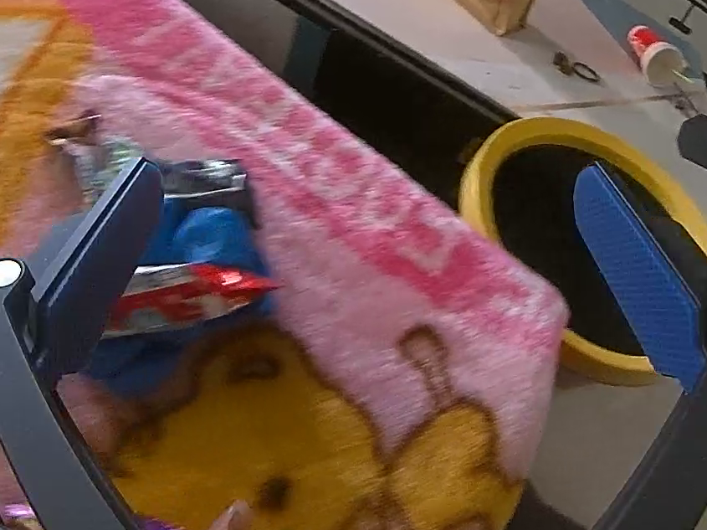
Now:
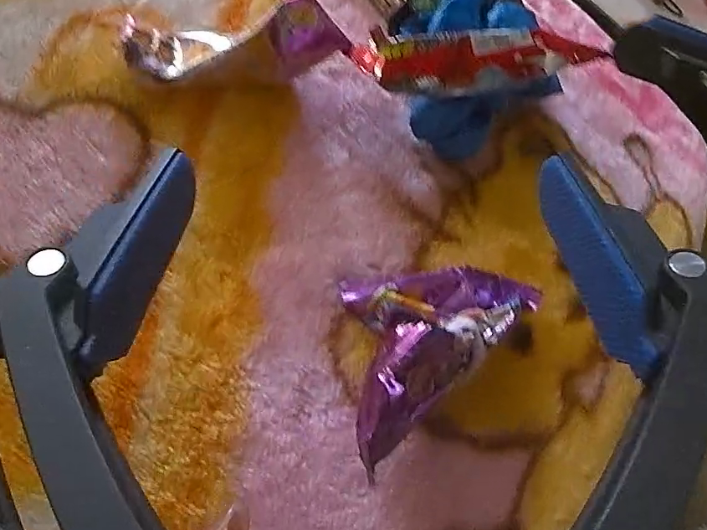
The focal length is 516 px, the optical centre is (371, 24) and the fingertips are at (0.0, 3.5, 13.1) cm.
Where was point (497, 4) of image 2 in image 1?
[196, 211]
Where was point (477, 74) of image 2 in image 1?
[131, 316]
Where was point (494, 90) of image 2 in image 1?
[156, 330]
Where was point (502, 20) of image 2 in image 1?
[191, 236]
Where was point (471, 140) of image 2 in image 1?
[148, 375]
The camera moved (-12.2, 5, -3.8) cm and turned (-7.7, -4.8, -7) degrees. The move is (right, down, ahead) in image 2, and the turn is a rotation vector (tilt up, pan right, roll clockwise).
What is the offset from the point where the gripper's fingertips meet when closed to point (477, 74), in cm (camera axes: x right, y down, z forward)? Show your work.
Match in image 1: (131, 316)
Lens distortion: too large to triangulate
Depth ~ 19.6 cm
Right of the camera = (x - centre x) * depth / focal length = (477 - 371) * 19.6 / 516 = 4.0 cm
Down from the camera = (y - centre y) * depth / focal length = (74 - 24) * 19.6 / 516 = 1.9 cm
From the fingertips = (right, down, depth) - fingertips = (4.0, 1.9, 19.6) - (0.0, 3.5, 13.1) = (4.0, -1.6, 6.5) cm
Between the fingers? no
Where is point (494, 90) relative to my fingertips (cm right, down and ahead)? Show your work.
Match in image 1: (156, 330)
Lens distortion: too large to triangulate
Depth ~ 20.3 cm
Right of the camera ~ 5.0 cm
Down from the camera ~ 2.6 cm
From the fingertips = (right, down, depth) - fingertips = (5.0, 2.6, 20.3) - (0.0, 3.5, 13.1) = (5.0, -0.9, 7.2) cm
Between the fingers? no
